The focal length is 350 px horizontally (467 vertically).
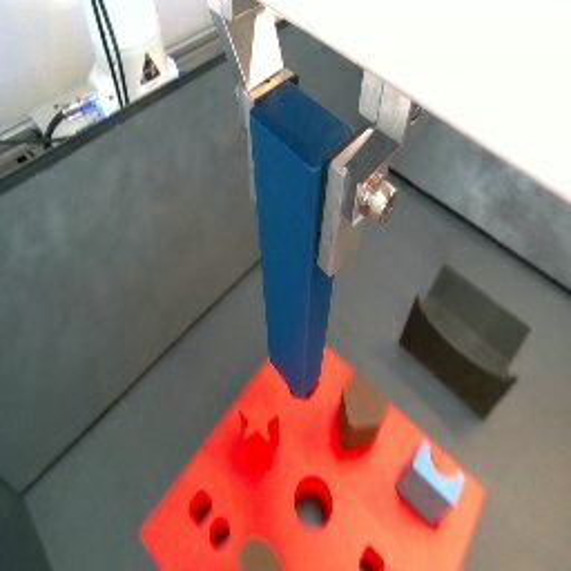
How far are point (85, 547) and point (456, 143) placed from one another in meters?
0.659

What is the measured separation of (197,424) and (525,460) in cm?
37.7

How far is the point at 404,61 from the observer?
0.073 meters

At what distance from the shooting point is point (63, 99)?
75.2 centimetres

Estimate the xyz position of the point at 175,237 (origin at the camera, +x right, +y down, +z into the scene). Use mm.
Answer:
(-136, -50, 457)

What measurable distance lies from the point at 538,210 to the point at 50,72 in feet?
3.136

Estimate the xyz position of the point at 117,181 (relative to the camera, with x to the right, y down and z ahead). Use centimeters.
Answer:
(-19.5, -9.6, 42.0)

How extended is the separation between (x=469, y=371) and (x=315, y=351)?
0.902 ft

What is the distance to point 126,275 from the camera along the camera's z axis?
1.396 ft

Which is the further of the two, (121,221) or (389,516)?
(121,221)

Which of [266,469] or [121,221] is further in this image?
[121,221]

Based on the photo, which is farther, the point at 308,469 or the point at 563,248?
the point at 563,248

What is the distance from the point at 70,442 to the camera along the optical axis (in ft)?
1.296

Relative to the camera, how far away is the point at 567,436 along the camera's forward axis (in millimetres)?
406

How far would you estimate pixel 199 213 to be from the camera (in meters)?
0.474

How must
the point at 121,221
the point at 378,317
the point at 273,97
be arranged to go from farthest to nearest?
the point at 378,317 → the point at 121,221 → the point at 273,97

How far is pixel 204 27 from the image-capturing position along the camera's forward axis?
39.21 inches

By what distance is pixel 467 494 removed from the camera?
329mm

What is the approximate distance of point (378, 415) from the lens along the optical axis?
313mm

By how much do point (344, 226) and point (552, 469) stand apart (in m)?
0.421

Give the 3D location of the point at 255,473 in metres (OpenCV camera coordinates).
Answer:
(-0.023, 0.135, 0.337)

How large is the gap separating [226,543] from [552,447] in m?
0.375

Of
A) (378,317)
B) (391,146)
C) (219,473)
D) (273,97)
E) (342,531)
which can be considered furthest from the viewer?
(378,317)
